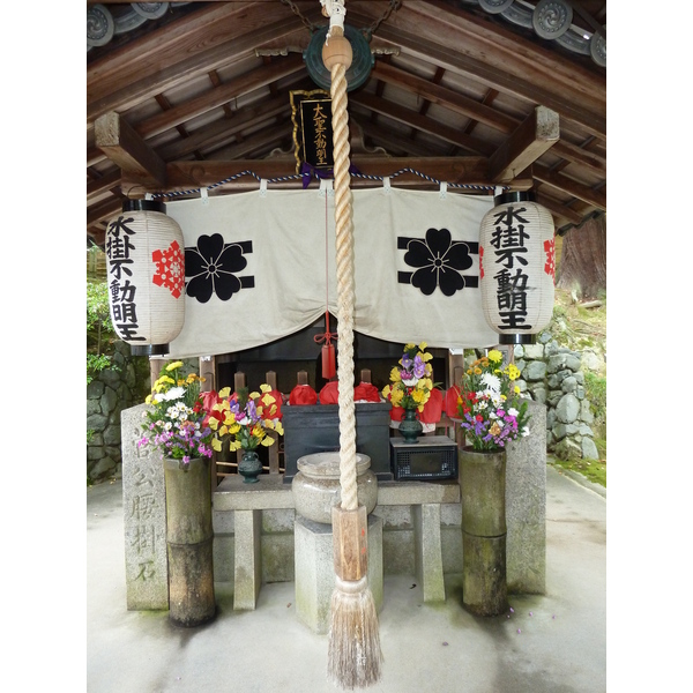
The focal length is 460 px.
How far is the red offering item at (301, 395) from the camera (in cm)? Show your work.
Edges: (289, 395), (317, 395)
Physical size ≈ 31.8 cm
Size in the image = 317 - 289 = 28 px
Distance from the camera = focal length · physical size / size in the image = 460 · 31.8 / 28 = 522.4 cm
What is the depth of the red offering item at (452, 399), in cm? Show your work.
Edges: (453, 384), (452, 419)
Physical size ≈ 38.3 cm
Size in the image = √((453 - 452)² + (419 - 384)²) = 35 px
Distance from the camera = focal length · physical size / size in the image = 460 · 38.3 / 35 = 503.4 cm
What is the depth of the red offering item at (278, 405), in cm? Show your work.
Edges: (272, 388), (281, 419)
Physical size ≈ 35.0 cm
Size in the image = √((281 - 272)² + (419 - 388)²) = 32 px
Distance from the camera = focal length · physical size / size in the image = 460 · 35.0 / 32 = 503.1 cm
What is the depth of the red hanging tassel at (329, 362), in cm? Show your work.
Edges: (328, 343), (329, 380)
Physical size ≈ 36.7 cm
Size in the image = √((329 - 328)² + (380 - 343)²) = 37 px
Distance from the camera = focal length · physical size / size in the image = 460 · 36.7 / 37 = 456.3 cm
